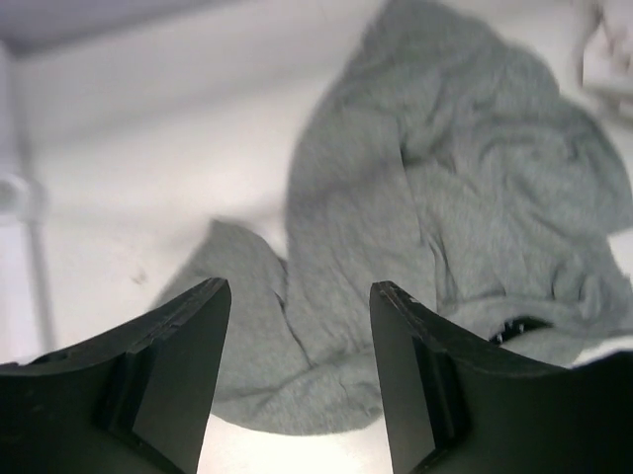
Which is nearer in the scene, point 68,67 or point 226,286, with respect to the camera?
point 226,286

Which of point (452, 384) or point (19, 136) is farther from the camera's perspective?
point (19, 136)

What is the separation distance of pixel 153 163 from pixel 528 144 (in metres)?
0.395

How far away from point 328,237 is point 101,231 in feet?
0.803

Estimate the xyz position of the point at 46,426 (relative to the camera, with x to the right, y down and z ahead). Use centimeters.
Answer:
(-3.6, 2.5, 5.2)

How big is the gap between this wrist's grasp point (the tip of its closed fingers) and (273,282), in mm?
249

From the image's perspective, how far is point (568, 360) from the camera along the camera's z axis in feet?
1.286

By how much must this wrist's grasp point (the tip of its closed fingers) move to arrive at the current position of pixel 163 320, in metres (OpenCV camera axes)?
(-0.032, 0.002, -0.053)

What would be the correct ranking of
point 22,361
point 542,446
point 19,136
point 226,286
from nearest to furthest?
point 542,446, point 226,286, point 22,361, point 19,136

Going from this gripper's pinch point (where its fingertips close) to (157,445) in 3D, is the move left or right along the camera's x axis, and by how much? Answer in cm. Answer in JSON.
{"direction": "left", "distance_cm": 2.7}

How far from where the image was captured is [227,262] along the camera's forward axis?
0.407m

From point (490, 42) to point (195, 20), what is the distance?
33.9 cm

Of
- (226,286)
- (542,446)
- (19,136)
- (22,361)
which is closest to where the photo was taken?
(542,446)

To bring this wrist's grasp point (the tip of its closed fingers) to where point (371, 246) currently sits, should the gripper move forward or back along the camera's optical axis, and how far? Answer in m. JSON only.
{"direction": "forward", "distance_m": 0.238}

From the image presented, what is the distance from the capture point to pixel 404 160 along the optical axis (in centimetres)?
40.2

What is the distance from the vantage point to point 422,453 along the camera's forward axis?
8.0 cm

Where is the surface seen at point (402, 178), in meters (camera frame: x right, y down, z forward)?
(0.088, -0.064, 0.382)

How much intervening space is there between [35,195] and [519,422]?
18.94 inches

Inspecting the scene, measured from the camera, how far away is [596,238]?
1.350 ft

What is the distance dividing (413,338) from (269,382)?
33.3 centimetres

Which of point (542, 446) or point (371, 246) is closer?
point (542, 446)

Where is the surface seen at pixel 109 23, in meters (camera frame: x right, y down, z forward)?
(-0.242, -0.262, 0.455)

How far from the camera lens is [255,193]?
0.421 m

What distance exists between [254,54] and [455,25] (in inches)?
8.95

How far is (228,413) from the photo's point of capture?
37.9cm

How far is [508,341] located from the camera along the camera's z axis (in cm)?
38.8

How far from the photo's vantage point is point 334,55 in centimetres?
44.3
